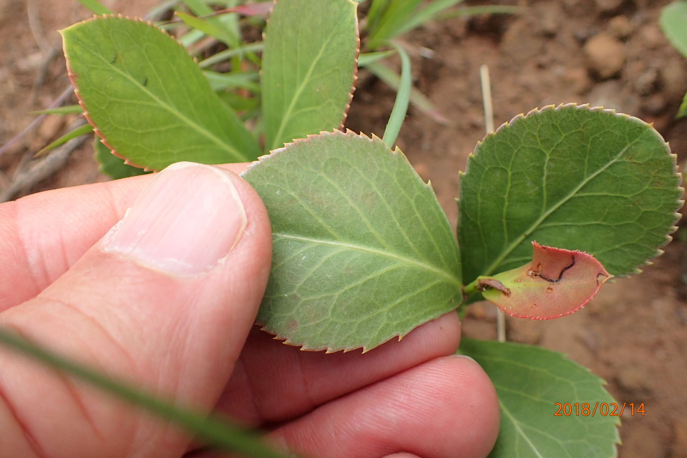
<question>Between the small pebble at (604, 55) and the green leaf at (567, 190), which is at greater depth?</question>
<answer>The small pebble</answer>
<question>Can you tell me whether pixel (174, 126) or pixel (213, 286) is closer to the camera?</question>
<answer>Pixel (213, 286)</answer>
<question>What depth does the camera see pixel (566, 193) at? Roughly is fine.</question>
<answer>9 cm</answer>
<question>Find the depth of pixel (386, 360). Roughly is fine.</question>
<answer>10 cm</answer>
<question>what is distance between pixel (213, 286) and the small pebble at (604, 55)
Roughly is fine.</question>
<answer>10 cm</answer>
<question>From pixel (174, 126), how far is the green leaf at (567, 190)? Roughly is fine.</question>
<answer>6 cm</answer>
